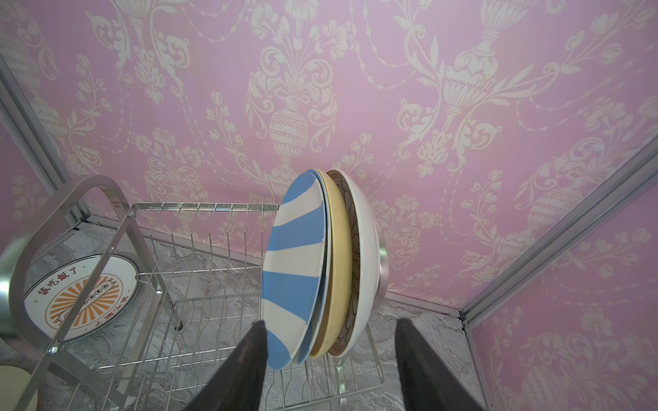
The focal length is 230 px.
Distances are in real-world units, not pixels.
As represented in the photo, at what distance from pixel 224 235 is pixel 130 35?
46.0cm

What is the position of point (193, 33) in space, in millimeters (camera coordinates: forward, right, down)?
(387, -229, -263)

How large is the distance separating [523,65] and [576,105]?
11.2cm

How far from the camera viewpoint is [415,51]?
13.91 inches

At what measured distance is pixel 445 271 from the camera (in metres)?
0.63

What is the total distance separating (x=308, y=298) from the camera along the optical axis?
20.6cm

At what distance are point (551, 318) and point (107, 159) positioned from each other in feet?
3.57

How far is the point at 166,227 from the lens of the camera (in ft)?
2.28

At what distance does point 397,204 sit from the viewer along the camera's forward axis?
0.53 meters

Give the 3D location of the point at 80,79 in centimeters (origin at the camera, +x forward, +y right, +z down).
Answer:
(46.3, -50.2, -22.8)

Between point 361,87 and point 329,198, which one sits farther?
point 361,87

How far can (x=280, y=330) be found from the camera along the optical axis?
0.818 feet

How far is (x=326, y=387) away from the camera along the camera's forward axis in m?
0.50

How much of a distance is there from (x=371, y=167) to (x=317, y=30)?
0.799 feet

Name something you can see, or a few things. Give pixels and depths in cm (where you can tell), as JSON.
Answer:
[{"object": "dish rack", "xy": [199, 249]}, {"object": "brown floral plate", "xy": [355, 249], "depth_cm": 20.6}, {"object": "blue-white striped plate", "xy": [291, 263], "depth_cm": 27.1}]

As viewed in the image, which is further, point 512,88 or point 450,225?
point 450,225

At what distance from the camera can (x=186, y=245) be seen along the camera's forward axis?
682mm

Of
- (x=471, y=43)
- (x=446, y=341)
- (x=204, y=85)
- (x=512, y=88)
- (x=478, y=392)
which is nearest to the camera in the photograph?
(x=471, y=43)
